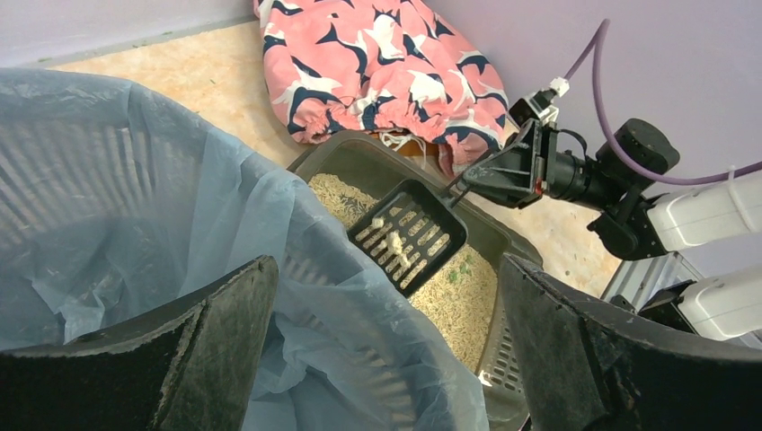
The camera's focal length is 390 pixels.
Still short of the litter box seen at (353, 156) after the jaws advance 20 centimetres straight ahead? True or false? true
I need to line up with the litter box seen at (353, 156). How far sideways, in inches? 1.6 to the left
